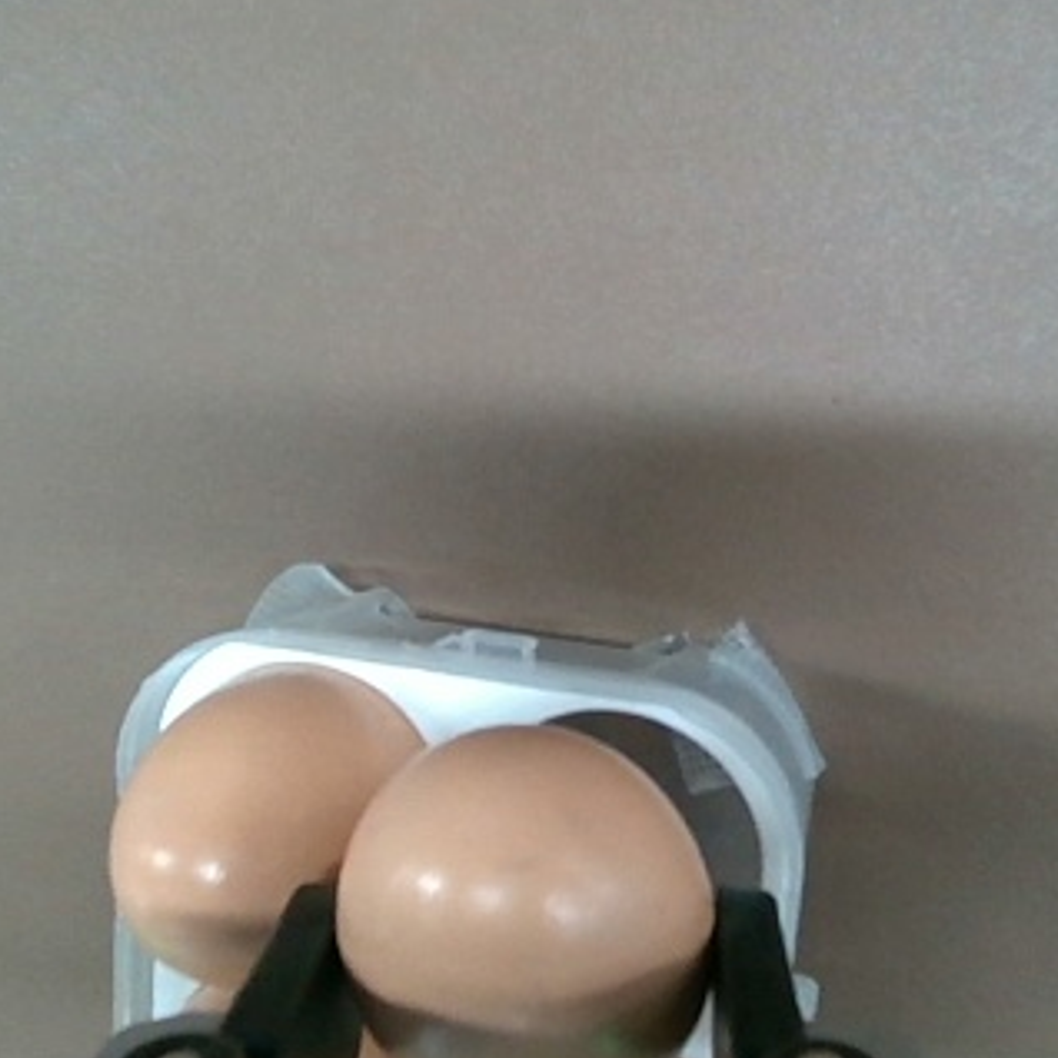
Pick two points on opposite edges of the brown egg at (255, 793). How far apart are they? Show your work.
Physical size ≈ 4.1 cm
Edge pixels: (138, 935), (351, 679)
Size in pixels = √((351 - 138)² + (935 - 679)²) = 333 px
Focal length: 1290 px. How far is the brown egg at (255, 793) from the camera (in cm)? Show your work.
Depth = focal length · physical size / size in pixels = 1290 · 4.1 / 333 = 15.9 cm
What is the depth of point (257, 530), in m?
0.22
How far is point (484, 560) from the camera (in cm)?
21.3
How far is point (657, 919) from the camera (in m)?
0.13
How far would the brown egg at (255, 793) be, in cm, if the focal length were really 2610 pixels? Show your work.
Depth = focal length · physical size / size in pixels = 2610 · 4.1 / 333 = 32.1 cm
